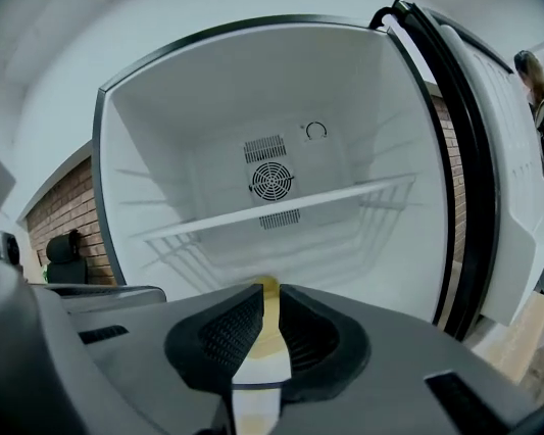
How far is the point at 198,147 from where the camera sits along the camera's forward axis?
31.6 cm

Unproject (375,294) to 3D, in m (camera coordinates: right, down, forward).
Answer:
(0.211, 0.160, 0.268)

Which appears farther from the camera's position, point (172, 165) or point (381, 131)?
point (172, 165)

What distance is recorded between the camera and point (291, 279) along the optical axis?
356mm

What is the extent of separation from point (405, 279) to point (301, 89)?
1.208 ft

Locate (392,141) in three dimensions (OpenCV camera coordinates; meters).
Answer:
(0.174, -0.107, 0.175)

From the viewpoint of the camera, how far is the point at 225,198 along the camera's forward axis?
332mm

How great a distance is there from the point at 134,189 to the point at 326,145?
0.36 metres

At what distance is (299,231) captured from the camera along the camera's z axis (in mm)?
343

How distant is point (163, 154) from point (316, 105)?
1.048 feet

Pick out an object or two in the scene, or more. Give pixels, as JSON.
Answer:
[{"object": "container", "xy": [265, 287]}]

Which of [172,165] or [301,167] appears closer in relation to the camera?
[172,165]

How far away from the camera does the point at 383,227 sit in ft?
0.81

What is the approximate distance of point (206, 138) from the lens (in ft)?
1.01

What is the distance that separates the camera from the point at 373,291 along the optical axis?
27.9cm

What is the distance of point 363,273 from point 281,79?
1.392 feet

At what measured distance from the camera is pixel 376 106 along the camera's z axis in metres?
0.18

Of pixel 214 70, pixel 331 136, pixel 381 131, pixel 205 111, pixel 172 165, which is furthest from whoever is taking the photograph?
pixel 331 136
